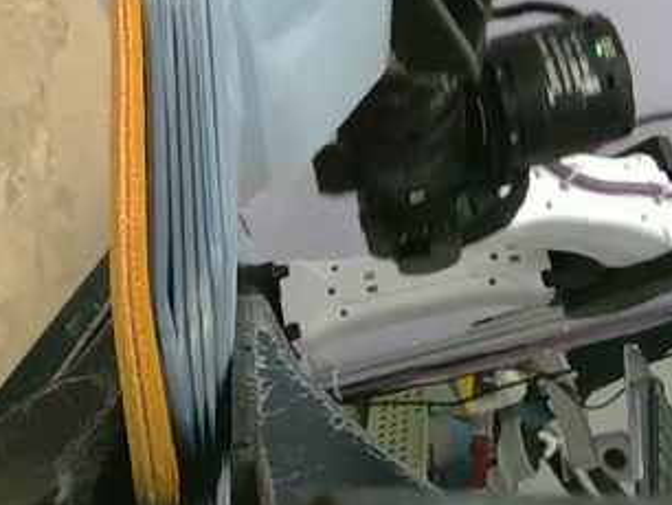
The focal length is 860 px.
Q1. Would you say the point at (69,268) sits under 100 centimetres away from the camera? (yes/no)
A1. yes

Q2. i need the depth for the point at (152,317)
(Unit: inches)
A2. Estimated at 3.4 inches.

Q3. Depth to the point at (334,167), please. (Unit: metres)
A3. Approximately 0.386 metres.

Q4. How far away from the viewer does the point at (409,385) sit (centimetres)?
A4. 104.5 centimetres.

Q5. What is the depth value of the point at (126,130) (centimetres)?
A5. Its depth is about 8.6 centimetres.

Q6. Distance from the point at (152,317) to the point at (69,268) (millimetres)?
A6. The distance is about 614 millimetres.

